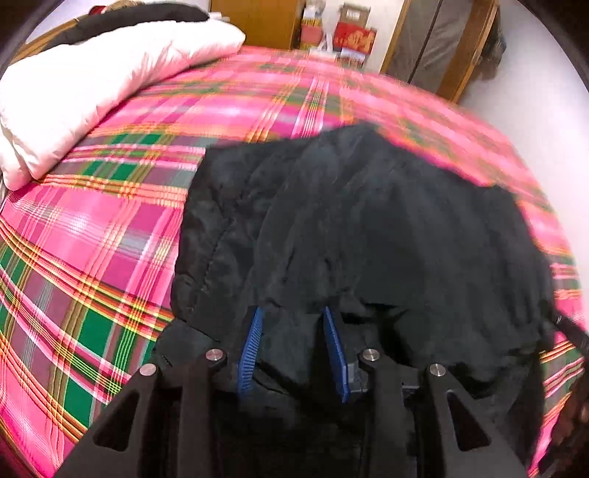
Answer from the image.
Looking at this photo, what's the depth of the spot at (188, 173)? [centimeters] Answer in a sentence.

It's roughly 23.6 centimeters from the lens.

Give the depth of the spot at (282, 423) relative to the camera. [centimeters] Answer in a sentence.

I'd say 9.8 centimeters.

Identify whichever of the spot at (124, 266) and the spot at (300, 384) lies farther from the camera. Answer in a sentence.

The spot at (124, 266) is deeper.

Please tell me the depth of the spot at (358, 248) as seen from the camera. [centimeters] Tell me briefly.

Depth: 13.1 centimeters.

